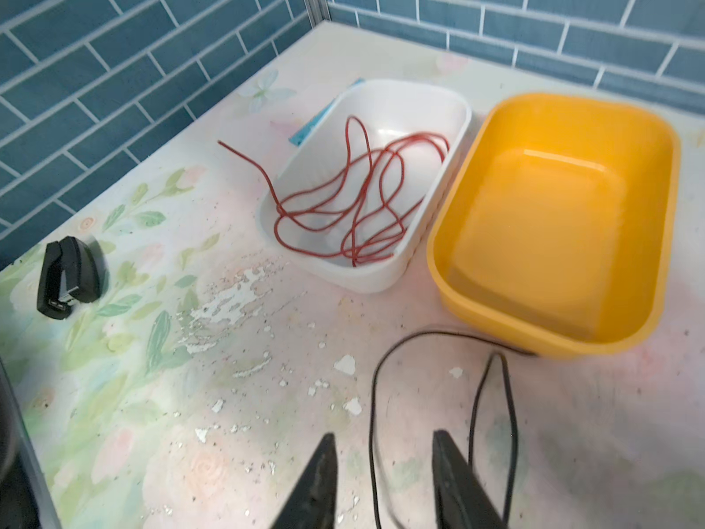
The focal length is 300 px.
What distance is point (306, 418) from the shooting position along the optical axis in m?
0.264

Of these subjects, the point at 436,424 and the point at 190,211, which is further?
the point at 190,211

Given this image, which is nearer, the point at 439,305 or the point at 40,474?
the point at 439,305

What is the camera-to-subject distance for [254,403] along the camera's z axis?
283 mm

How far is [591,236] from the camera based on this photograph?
27.5 centimetres

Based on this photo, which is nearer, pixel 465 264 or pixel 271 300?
pixel 465 264

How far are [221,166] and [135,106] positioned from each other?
0.204 m

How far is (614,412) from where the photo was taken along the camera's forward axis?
0.676 feet

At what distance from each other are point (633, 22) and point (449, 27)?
261 mm

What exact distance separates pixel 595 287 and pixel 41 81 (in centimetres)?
71.9

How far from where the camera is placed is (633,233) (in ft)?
0.795

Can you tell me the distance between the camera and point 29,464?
311 millimetres

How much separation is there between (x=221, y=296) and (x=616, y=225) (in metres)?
0.422

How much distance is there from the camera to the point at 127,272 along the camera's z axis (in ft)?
1.345

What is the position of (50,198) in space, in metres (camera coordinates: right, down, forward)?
(-0.469, -0.095, 0.522)

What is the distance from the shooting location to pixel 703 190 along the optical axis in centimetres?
27.2

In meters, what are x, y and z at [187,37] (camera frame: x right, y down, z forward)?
(-0.274, -0.357, 0.549)

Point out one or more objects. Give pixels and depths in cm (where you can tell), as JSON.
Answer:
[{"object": "white bin", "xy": [409, 88], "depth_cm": 36.2}, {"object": "yellow bin", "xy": [592, 98]}, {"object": "red wire", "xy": [364, 201]}, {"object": "black stapler", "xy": [69, 274], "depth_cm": 38.9}]
